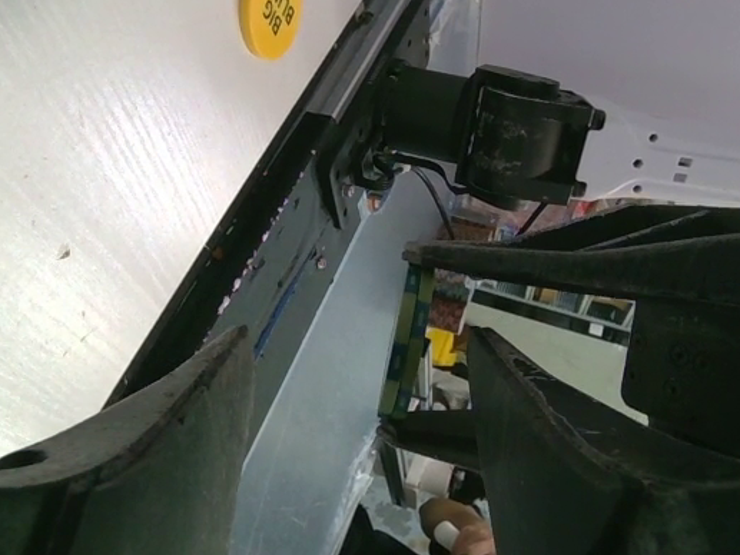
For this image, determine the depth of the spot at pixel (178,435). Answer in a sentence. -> The range from the camera to the spot at pixel (178,435) is 8.8cm.
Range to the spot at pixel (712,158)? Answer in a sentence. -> The z-distance from the camera to the spot at pixel (712,158) is 39.2cm.
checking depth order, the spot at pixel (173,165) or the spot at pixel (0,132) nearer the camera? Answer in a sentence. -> Between the spot at pixel (173,165) and the spot at pixel (0,132), the one more in the foreground is the spot at pixel (0,132).
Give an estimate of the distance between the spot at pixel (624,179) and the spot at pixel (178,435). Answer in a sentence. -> The 3D distance between the spot at pixel (624,179) and the spot at pixel (178,435) comes to 38.0cm.
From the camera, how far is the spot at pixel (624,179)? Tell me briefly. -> The spot at pixel (624,179) sits 40.2cm from the camera.
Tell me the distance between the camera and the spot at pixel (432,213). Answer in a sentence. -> The camera is separated from the spot at pixel (432,213) by 78.6cm.
